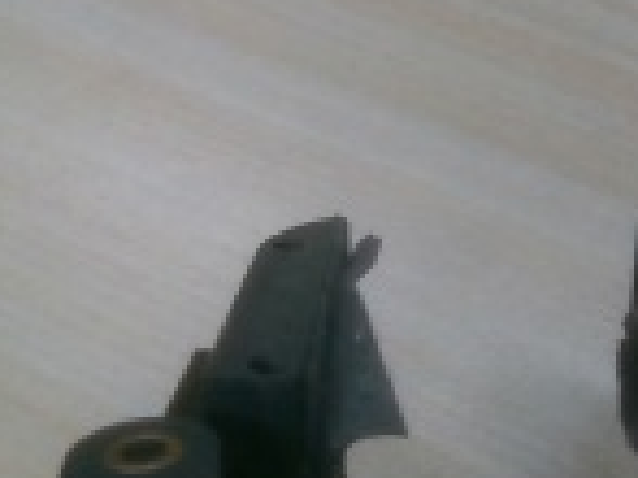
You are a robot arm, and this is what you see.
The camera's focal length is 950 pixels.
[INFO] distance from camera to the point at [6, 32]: 21 centimeters
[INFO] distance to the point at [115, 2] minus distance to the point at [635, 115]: 3 centimeters
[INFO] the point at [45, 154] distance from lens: 20 centimeters
